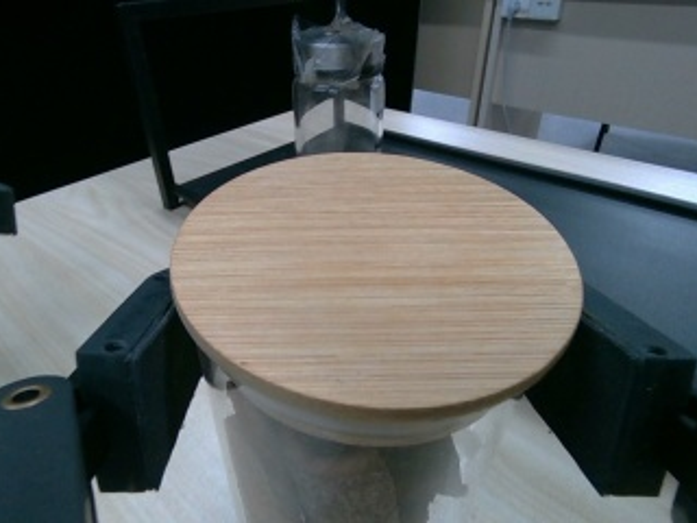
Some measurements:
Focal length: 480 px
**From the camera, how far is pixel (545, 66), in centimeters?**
152.9 cm

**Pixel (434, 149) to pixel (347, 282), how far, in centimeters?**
37.1 cm

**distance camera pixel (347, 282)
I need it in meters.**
0.063 m

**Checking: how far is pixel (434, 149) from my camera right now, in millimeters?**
413 mm

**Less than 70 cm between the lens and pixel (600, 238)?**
yes

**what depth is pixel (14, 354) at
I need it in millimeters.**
223 mm

